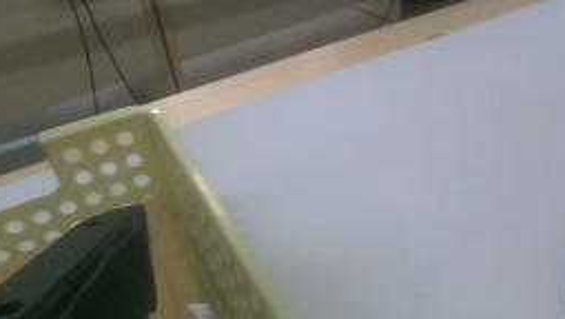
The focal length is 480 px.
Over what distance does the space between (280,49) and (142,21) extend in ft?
1.646

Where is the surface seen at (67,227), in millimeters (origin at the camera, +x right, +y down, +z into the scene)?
(-130, 41, 297)

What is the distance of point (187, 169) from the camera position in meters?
0.234

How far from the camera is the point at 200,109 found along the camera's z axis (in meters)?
0.485

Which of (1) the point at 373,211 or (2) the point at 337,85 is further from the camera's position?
(2) the point at 337,85

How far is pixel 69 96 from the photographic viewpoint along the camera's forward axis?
1.376 meters

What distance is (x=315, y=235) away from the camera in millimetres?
302

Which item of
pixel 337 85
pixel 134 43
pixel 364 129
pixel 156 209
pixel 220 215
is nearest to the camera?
pixel 220 215

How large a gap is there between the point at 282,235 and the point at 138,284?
21.8cm

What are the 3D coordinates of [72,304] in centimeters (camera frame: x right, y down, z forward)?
(-3.0, 2.1, 6.9)

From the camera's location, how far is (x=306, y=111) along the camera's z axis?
0.423 meters

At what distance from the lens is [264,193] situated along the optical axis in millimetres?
341

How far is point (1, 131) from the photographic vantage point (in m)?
1.529

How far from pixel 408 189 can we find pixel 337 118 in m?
0.107

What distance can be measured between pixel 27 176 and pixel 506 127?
39.4cm

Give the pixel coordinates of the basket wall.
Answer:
[224,262]

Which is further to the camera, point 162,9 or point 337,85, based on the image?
point 162,9

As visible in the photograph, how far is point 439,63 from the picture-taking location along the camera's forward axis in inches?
18.63
